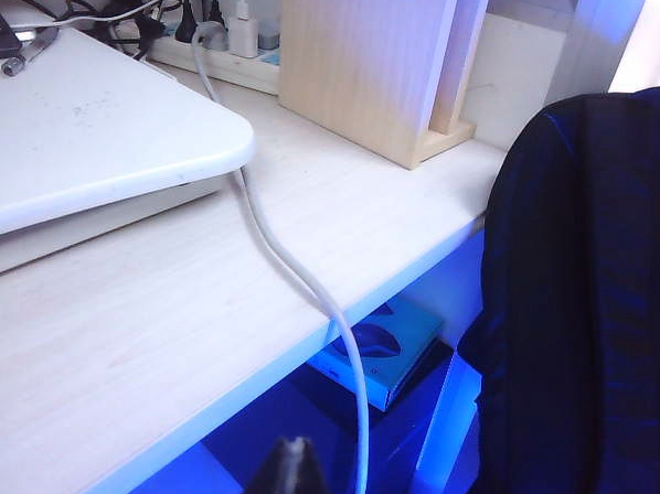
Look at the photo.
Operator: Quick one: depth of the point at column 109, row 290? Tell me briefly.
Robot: Its depth is about 0.324 m.
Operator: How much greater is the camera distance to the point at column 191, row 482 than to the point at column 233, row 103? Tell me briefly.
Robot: The point at column 191, row 482 is farther by 0.364 m.
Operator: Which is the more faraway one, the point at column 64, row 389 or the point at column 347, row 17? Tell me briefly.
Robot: My answer is the point at column 347, row 17.
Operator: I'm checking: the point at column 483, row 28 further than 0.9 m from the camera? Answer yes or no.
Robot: No.
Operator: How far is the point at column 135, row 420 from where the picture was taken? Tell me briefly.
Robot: The point at column 135, row 420 sits about 0.256 m away.
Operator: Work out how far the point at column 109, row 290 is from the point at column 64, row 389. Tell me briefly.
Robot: I get 0.075 m.
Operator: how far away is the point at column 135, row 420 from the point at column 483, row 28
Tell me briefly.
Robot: I get 0.486 m.
